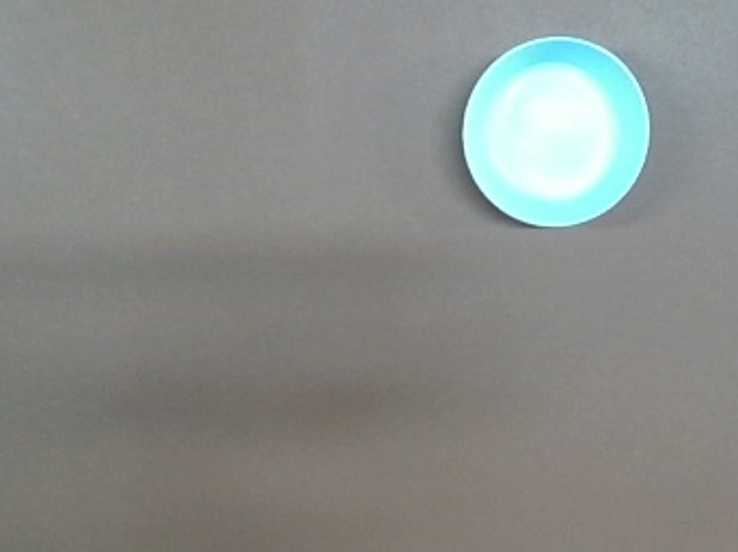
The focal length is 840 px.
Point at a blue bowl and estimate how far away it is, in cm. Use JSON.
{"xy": [557, 134], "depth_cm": 57.2}
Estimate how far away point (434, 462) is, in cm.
63.4
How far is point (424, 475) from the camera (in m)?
0.636
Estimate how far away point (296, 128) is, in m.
0.580
